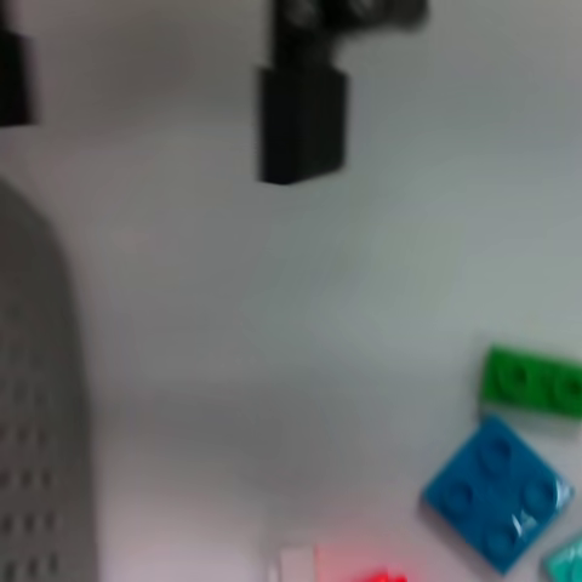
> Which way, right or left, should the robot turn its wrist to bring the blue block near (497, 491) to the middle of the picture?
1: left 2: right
2
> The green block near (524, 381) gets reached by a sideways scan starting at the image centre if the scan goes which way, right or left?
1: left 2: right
2
